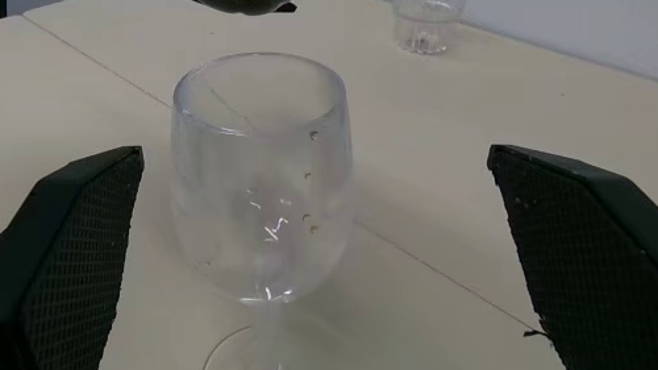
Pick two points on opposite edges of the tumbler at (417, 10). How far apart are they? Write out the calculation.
Real size ≈ 7.5 cm
Opposite edges: (392, 6), (460, 17)
Apparent size = √((460 − 392)² + (17 − 6)²) = 69 px
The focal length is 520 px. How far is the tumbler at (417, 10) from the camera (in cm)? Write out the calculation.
Depth = focal length × real size ÷ apparent size = 520 × 7.5 ÷ 69 = 56.5 cm
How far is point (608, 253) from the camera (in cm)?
6.9
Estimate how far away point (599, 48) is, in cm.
56.9
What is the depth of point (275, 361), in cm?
27.2
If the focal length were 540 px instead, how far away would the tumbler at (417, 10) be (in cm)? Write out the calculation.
Depth = focal length × real size ÷ apparent size = 540 × 7.5 ÷ 69 = 58.7 cm
